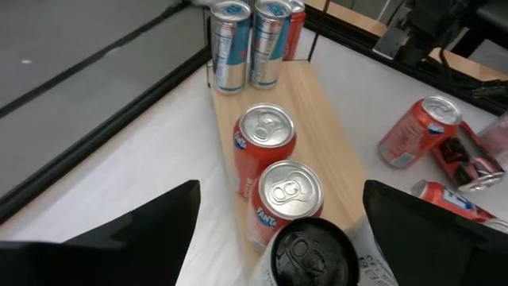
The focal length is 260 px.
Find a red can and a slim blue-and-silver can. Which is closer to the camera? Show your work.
Red can: pixel (429, 121), depth ≈ 35.1 cm
Slim blue-and-silver can: pixel (230, 72), depth ≈ 39.0 cm
Comparison: 35.1 < 39.0
Closer to the camera: red can
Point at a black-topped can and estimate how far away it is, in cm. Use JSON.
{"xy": [309, 257], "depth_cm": 15.3}
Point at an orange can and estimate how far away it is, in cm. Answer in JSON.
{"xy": [286, 199], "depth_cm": 20.8}
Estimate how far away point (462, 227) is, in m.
0.065
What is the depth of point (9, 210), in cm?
32.5
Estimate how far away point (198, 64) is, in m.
0.519
